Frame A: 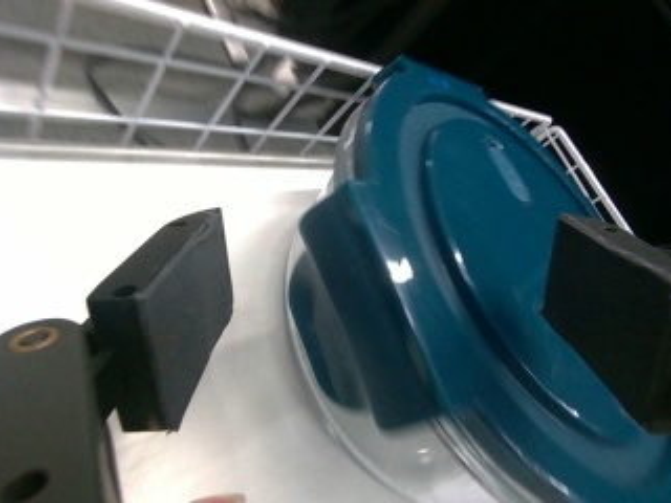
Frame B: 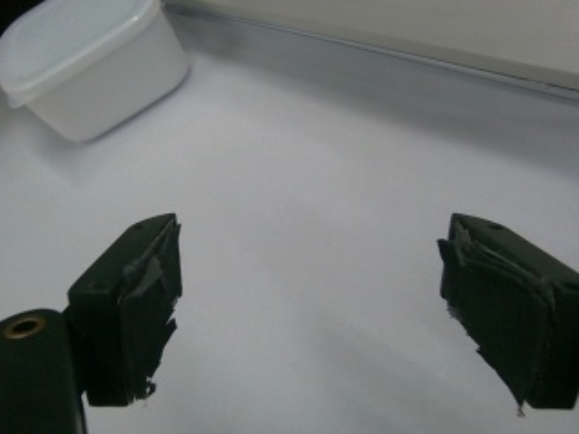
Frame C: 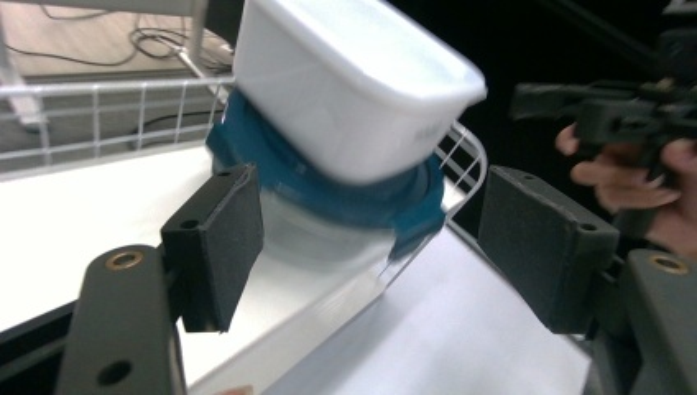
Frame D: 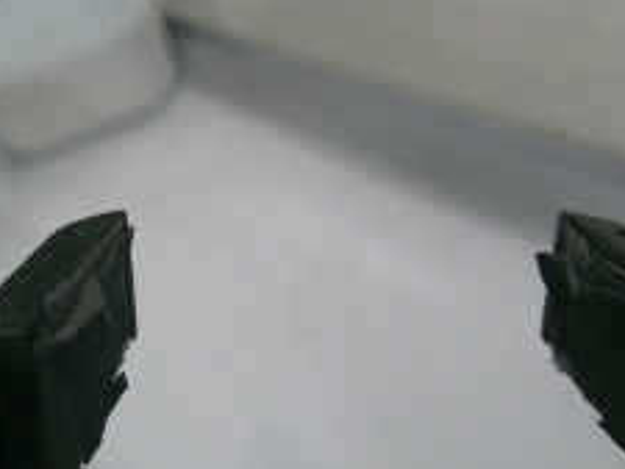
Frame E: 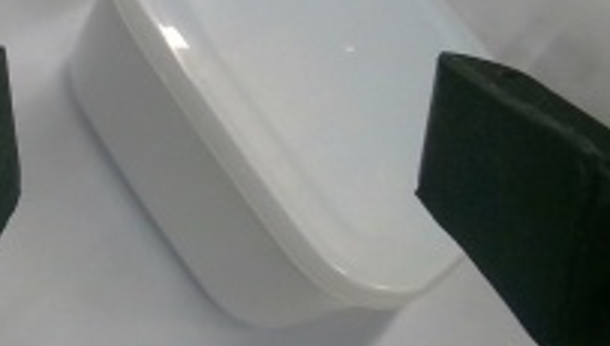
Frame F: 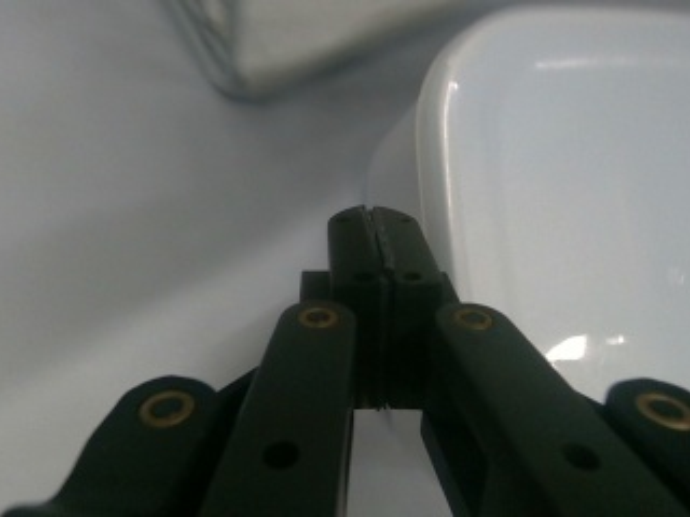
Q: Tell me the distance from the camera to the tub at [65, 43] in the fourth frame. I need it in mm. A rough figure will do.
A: 315 mm.
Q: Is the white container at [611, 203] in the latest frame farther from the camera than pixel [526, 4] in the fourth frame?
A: No.
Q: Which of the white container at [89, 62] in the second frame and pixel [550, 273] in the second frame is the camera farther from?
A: The white container at [89, 62] in the second frame.
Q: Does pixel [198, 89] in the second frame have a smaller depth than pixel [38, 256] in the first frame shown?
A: No.
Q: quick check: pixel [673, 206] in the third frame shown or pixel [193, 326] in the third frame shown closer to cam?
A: Pixel [193, 326] in the third frame shown.
